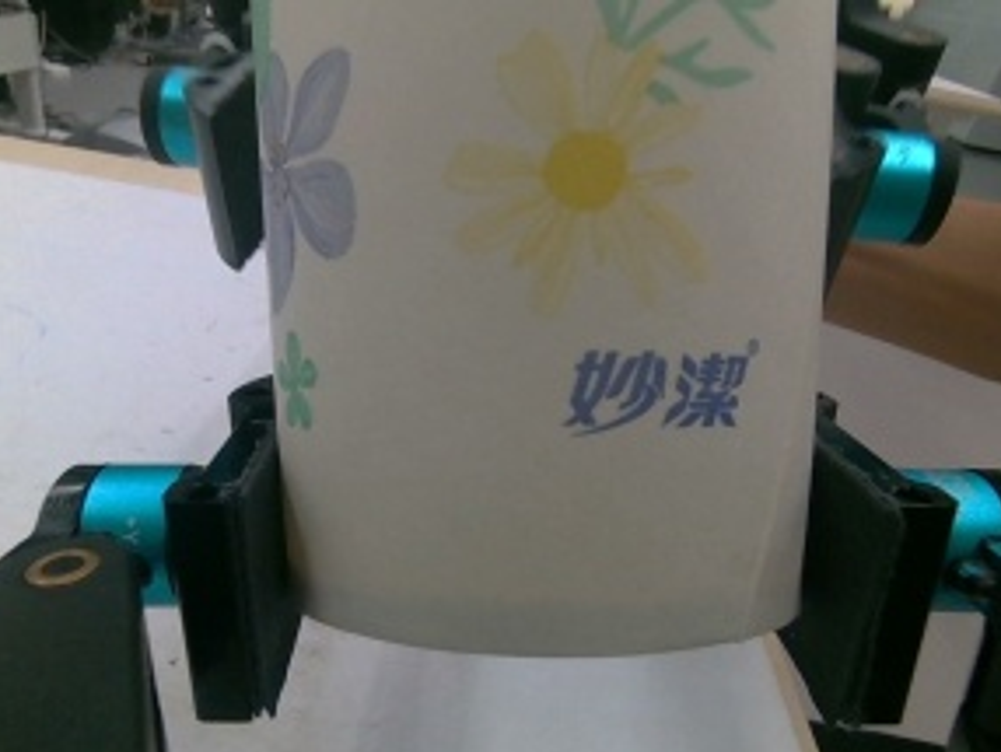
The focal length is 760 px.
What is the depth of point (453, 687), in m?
0.221
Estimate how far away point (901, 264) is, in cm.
26.7
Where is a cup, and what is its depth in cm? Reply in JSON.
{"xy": [537, 316], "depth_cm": 6.8}
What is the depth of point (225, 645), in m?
0.077
